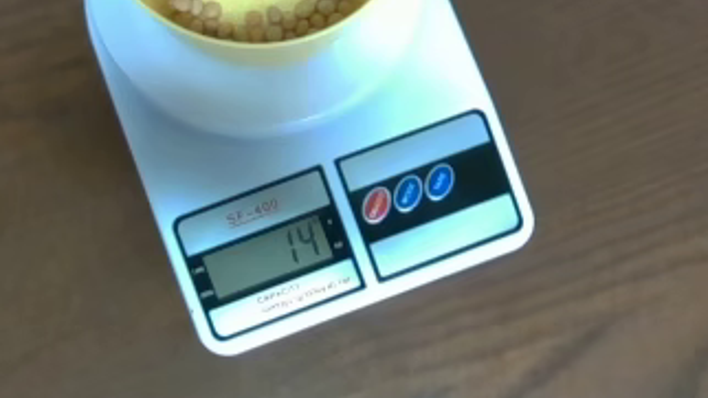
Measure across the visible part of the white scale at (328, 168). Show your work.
True size ≈ 15.0 cm
Edge pixels: (135, 158), (464, 40)
Apparent size = sqrt((464 - 135)^2 + (158 - 40)^2) = 350 px
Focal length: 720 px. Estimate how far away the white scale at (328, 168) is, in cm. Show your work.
Distance from the camera = focal length * true size / apparent size = 720 * 15.0 / 350 = 30.9 cm
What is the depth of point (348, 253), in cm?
30.4
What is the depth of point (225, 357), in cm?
31.8
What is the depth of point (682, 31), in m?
0.331
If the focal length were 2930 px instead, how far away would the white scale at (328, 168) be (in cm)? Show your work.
Distance from the camera = focal length * true size / apparent size = 2930 * 15.0 / 350 = 125.6 cm
